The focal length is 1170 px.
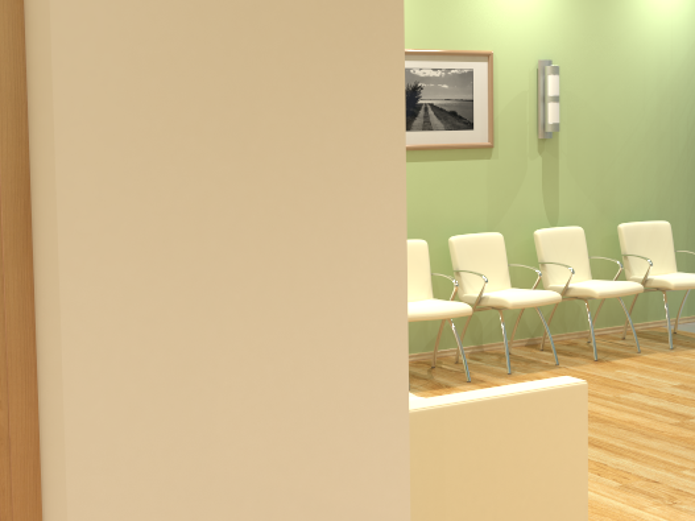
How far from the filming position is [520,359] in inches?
326

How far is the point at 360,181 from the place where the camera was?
3.11 m

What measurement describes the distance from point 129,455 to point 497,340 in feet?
19.8

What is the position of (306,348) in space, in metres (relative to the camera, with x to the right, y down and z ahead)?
(-0.11, 0.23, 3.07)

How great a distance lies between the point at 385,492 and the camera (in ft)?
10.6

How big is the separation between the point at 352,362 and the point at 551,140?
593 cm

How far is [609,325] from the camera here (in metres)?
9.22

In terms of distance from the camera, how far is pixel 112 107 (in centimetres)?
274

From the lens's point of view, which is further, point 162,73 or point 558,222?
point 558,222

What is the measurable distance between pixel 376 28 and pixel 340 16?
113 millimetres

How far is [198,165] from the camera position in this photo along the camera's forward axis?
286 cm

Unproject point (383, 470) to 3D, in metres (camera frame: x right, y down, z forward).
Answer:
(0.10, 0.57, 3.23)

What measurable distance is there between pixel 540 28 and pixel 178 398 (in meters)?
6.35

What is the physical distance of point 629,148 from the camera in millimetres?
9173

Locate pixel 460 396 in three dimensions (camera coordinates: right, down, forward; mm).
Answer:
(381, 455, 3956)

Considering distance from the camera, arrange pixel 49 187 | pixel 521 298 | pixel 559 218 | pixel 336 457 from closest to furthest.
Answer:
1. pixel 49 187
2. pixel 336 457
3. pixel 521 298
4. pixel 559 218

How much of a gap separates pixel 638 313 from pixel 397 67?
6.67 meters

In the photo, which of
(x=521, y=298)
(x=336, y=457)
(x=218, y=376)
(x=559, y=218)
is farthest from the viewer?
(x=559, y=218)

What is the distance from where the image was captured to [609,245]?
9.15 meters

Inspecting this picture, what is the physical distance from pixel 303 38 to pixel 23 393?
3.67 feet

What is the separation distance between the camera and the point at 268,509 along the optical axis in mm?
3053

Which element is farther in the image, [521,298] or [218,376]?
[521,298]

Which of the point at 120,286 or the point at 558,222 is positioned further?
the point at 558,222
